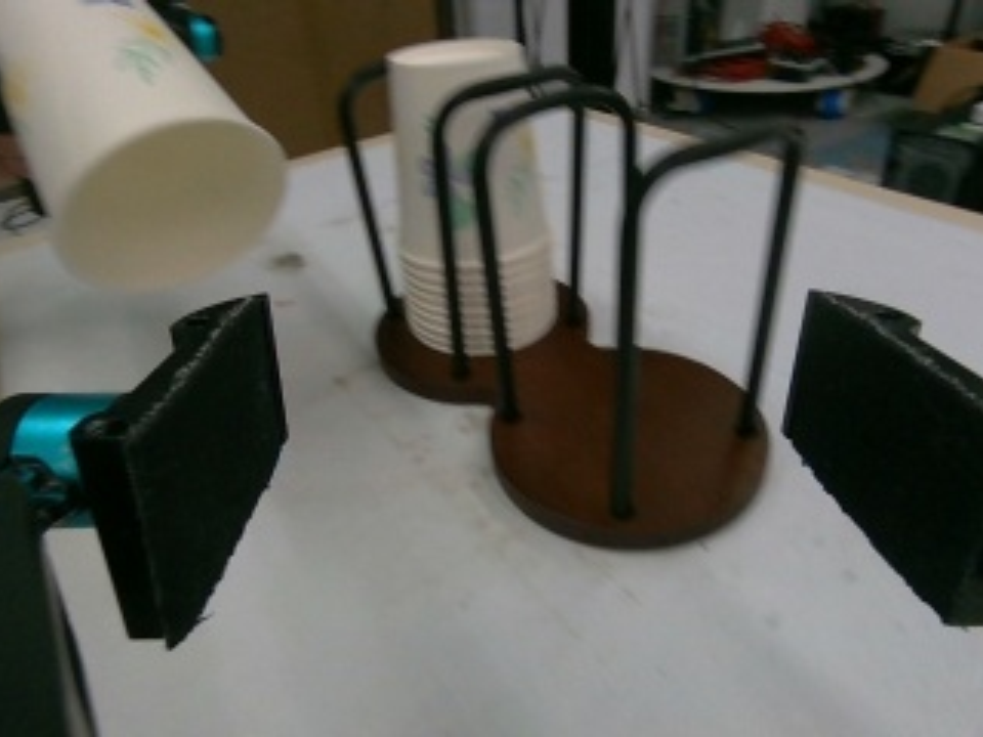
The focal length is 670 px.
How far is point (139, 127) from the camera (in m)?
0.17
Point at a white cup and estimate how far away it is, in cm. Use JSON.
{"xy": [155, 161], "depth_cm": 17.6}
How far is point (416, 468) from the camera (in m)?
0.27
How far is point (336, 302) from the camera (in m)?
0.38
